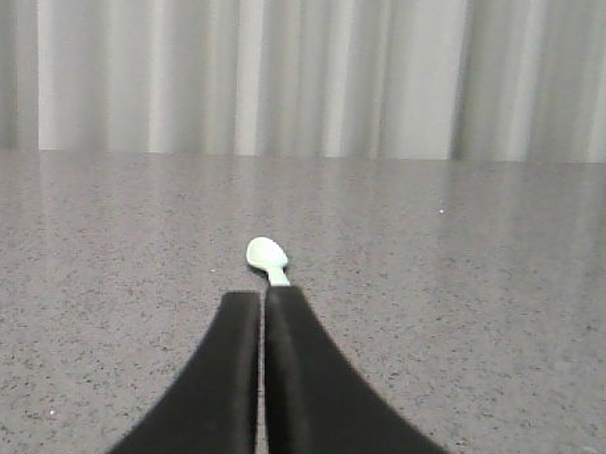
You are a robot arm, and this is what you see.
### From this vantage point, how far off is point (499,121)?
Approximately 37.2in

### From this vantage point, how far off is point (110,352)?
Approximately 15.2in

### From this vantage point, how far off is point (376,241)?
Approximately 23.4in

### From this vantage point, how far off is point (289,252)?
Approximately 21.8in

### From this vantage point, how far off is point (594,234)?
Approximately 25.8in

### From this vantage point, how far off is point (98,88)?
Approximately 33.9in

